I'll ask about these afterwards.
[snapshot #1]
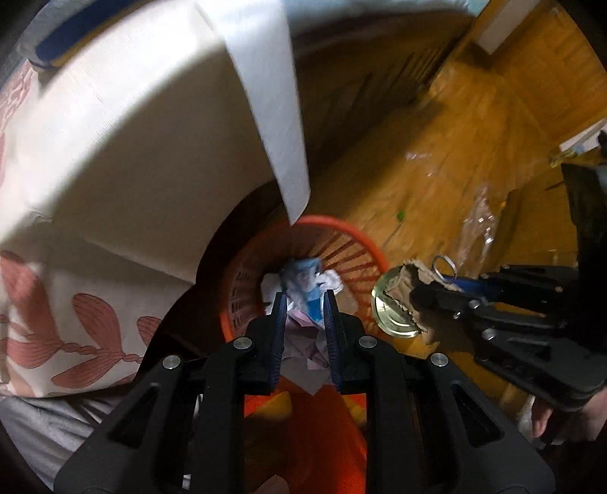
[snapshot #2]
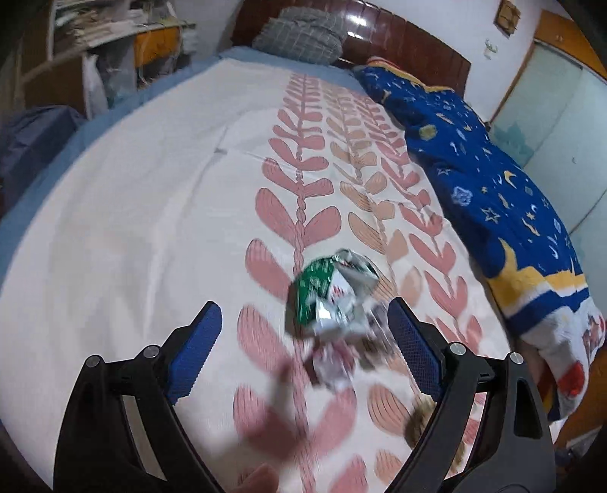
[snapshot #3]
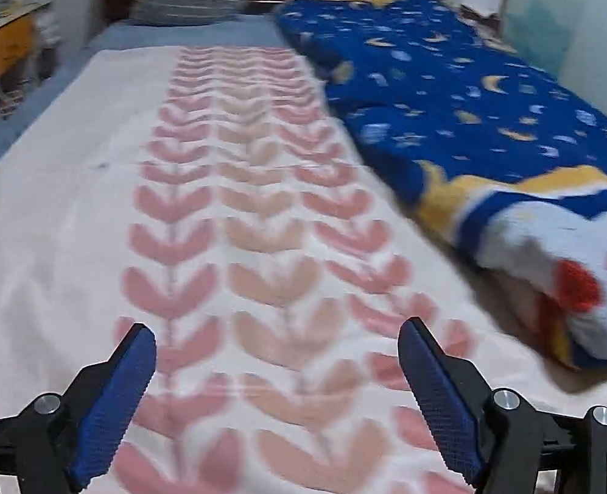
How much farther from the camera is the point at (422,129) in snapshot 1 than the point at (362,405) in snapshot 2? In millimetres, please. 544
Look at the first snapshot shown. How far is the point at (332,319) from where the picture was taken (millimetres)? 94
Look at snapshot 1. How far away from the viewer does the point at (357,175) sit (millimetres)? 647
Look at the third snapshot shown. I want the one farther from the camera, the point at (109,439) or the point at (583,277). point at (583,277)
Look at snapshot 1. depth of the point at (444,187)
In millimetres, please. 676
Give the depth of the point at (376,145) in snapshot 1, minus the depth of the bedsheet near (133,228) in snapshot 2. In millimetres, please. 483
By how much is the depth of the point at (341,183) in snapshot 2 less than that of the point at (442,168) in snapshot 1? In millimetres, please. 346
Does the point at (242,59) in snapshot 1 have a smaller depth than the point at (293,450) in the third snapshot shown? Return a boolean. True
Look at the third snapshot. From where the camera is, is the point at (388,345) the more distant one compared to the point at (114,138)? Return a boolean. False
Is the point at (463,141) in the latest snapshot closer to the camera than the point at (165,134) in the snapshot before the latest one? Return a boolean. False
